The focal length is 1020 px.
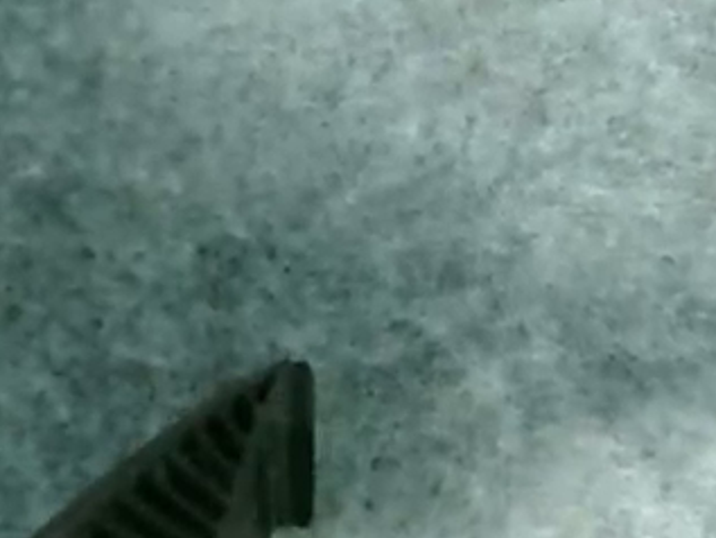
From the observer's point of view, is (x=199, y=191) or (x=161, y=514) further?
(x=199, y=191)

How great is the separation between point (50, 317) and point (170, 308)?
0.015m

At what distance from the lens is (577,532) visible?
131mm

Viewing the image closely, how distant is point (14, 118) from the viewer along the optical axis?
0.421 ft

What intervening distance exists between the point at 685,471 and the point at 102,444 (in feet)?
0.241

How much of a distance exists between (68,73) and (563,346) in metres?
0.072

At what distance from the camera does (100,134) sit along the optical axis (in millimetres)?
128

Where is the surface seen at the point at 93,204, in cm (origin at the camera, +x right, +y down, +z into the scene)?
(-3.3, -0.8, 12.8)

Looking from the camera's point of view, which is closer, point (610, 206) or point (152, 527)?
point (152, 527)

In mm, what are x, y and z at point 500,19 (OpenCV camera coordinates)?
(19, -33, 132)

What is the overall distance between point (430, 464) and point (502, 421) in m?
0.011

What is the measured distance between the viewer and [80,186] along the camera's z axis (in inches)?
5.05

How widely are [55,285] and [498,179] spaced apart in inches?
2.25

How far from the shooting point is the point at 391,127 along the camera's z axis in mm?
130

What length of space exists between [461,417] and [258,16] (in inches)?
2.26

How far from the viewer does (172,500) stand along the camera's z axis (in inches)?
3.76

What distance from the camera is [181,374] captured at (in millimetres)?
128

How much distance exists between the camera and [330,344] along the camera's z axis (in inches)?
5.08

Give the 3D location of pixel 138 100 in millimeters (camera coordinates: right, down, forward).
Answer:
(-28, -21, 129)

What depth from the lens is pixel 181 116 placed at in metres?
0.129

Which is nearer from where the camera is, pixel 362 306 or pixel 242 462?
pixel 242 462
